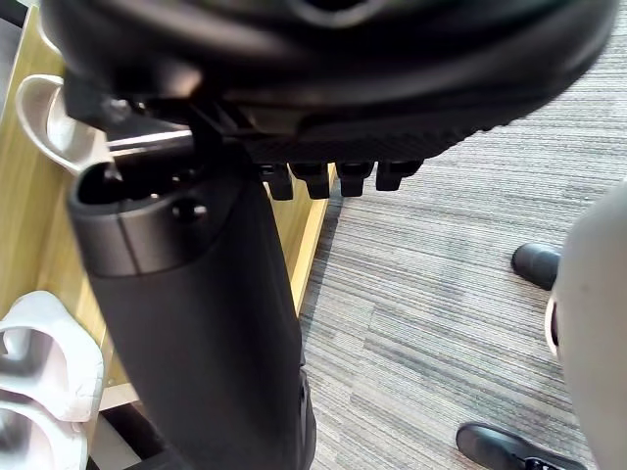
**Question:** Nearer to camera: point [575, 21], or point [371, 203]?
Options: point [371, 203] | point [575, 21]
**Answer:** point [575, 21]

**Question:** Between point [575, 21] and point [405, 237], how far is it?
Options: 110.3 centimeters | 60.1 centimeters
**Answer:** 60.1 centimeters

**Question:** Can you tell how far point [172, 280] is from the camera?
Options: 15.1 centimeters | 4.4 centimeters | 8.2 centimeters | 28.0 centimeters
**Answer:** 4.4 centimeters

**Question:** Guess how far point [405, 237] is from the lens.
Options: 35.5 centimeters | 62.1 centimeters | 20.3 centimeters
**Answer:** 62.1 centimeters

**Question:** Does point [450, 174] lie beyond 30 centimeters of the camera?
Options: Yes | No
**Answer:** Yes

